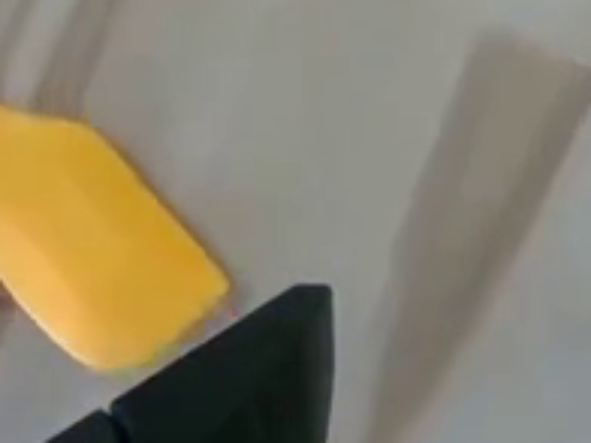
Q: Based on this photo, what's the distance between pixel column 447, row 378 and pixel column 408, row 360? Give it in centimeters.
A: 1.0 centimeters
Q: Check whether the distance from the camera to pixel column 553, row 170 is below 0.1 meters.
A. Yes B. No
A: B
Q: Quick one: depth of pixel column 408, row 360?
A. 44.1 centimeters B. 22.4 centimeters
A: B
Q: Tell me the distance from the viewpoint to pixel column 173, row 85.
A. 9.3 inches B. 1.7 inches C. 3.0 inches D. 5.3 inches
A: A
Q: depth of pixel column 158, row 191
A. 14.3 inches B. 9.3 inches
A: B
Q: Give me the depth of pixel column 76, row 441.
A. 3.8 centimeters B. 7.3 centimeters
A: B
